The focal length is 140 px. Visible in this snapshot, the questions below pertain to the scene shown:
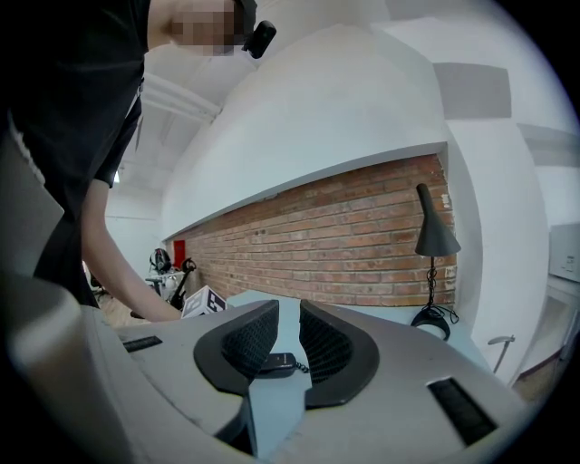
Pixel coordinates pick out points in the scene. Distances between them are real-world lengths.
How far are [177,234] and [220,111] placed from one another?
213.2 cm

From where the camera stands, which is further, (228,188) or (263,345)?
(228,188)

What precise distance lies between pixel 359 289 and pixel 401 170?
1.921 feet

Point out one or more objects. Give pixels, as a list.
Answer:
- handset (276, 365)

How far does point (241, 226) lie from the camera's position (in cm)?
107.3

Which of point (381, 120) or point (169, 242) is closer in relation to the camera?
point (381, 120)

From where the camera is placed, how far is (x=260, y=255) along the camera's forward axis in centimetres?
94.6

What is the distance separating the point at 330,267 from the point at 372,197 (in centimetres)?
39.9

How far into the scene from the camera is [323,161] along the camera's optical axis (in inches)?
22.04

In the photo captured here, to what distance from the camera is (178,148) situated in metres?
1.910

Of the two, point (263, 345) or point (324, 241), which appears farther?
point (324, 241)

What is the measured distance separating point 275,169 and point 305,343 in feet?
2.499

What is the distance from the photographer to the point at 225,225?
4.003 ft

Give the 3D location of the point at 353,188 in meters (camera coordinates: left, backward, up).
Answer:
(-0.305, -0.611, 0.209)

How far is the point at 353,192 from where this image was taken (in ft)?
2.009

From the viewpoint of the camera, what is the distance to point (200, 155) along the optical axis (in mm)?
1399

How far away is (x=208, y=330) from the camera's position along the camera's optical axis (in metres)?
0.056

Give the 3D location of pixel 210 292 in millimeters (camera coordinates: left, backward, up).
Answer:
(158, -235, -121)
